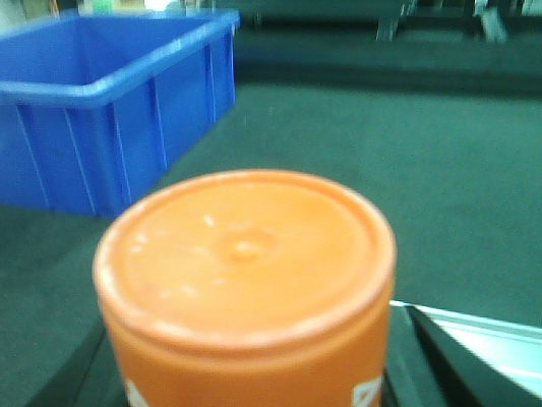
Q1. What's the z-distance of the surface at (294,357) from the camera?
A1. 6.2 cm.

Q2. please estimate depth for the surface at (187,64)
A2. 72.3 cm.

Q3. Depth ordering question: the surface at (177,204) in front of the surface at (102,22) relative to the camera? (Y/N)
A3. Y.

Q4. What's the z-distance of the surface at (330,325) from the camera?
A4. 6.3 cm.

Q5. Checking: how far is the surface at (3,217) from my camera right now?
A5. 62.6 cm.

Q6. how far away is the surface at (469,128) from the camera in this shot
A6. 83.0 cm.

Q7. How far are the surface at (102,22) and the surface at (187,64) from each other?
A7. 31.1 cm.

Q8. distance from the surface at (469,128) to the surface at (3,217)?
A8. 70.1 cm.

